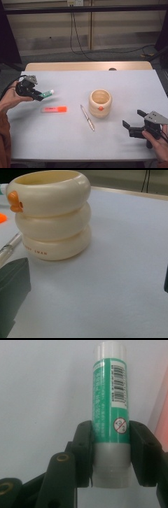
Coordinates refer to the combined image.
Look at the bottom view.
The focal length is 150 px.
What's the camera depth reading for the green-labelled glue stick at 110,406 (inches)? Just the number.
3.5
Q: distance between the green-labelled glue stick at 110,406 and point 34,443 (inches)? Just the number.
3.5
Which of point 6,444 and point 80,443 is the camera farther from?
point 6,444
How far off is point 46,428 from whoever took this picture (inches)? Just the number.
5.8
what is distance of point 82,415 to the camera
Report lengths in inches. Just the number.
5.9
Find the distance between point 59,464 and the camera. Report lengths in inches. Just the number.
2.6
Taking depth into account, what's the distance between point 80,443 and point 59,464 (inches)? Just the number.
0.6
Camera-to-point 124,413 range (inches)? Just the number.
3.6
